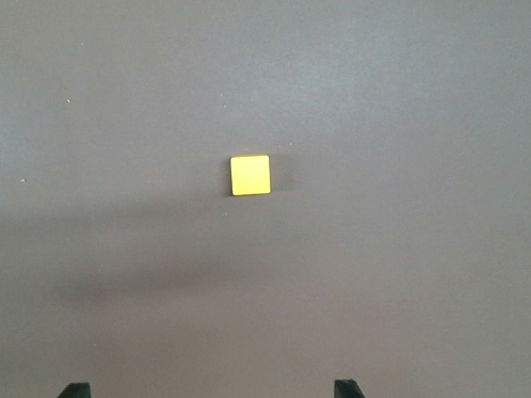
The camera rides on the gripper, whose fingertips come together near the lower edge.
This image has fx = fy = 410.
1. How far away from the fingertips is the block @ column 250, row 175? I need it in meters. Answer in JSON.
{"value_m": 0.428}
